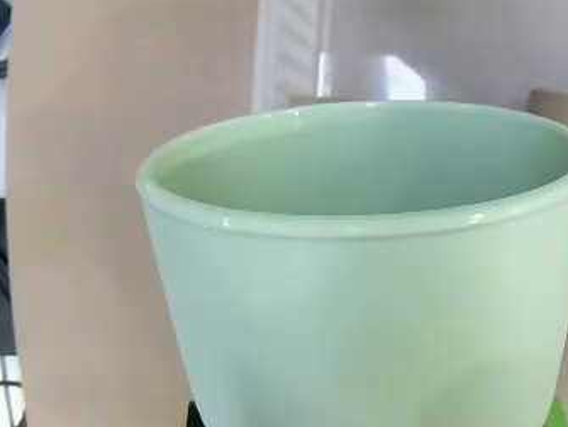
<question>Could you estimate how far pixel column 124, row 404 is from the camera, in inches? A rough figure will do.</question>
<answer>13 inches</answer>
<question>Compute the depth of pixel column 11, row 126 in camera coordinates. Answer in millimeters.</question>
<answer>346 millimeters</answer>
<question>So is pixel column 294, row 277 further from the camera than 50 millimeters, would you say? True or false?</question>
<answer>true</answer>
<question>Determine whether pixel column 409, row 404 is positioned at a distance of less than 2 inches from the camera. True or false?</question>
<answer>false</answer>
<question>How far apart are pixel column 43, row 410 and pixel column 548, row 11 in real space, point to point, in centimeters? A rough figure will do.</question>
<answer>36 centimeters</answer>
